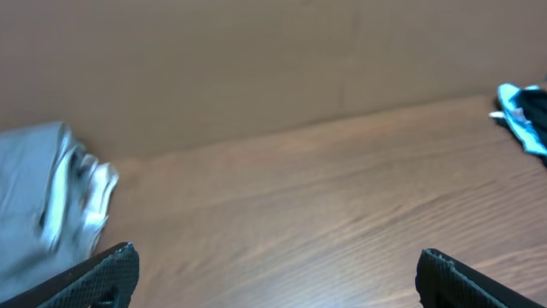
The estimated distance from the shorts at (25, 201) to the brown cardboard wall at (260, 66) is 38 centimetres.
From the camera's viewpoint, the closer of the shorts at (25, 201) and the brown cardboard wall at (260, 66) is the shorts.
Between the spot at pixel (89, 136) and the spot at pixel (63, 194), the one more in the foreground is the spot at pixel (63, 194).
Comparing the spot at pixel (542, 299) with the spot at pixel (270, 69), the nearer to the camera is the spot at pixel (542, 299).
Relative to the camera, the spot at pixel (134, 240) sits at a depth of 43 centimetres.
